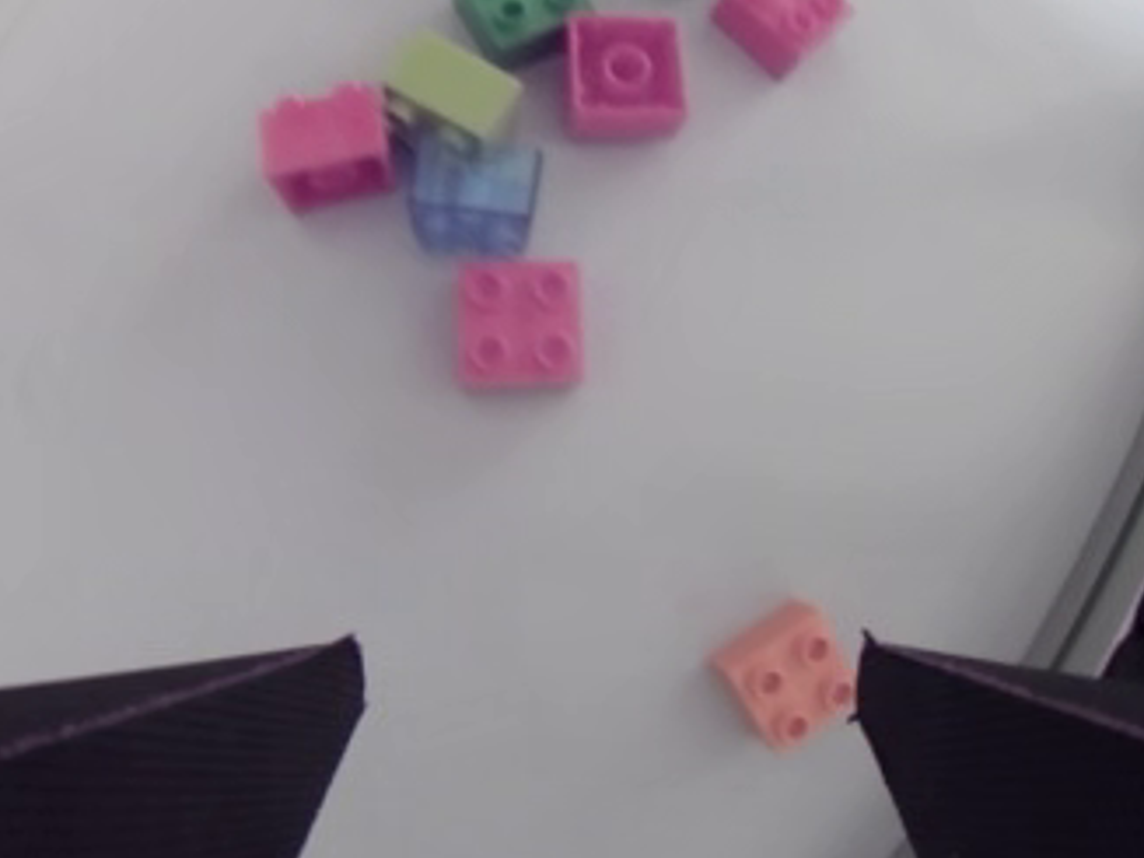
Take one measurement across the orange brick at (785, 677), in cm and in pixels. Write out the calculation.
Real size ~ 3.2 cm
Endpoints: (740, 707), (837, 644)
Size in the image = sqrt((837 - 740)**2 + (707 - 644)**2) = 116 px
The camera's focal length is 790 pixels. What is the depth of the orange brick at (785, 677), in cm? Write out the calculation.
Depth = focal length * real size / size in the image = 790 * 3.2 / 116 = 21.8 cm
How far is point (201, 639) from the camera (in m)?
0.202
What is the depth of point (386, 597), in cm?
21.1
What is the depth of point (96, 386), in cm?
19.6
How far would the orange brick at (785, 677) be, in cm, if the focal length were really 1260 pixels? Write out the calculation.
Depth = focal length * real size / size in the image = 1260 * 3.2 / 116 = 34.8 cm
